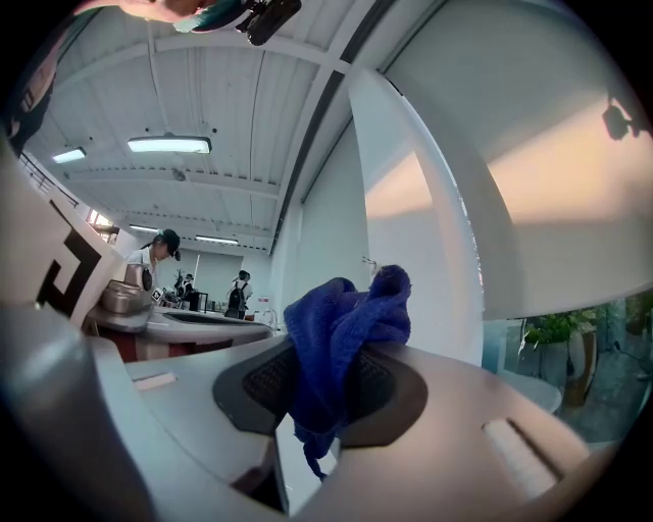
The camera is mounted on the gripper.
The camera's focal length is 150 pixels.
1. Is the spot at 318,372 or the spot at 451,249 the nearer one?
Going with the spot at 318,372.
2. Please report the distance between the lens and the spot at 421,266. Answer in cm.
The spot at 421,266 sits about 25.2 cm away.
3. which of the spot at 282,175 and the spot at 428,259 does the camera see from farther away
the spot at 282,175
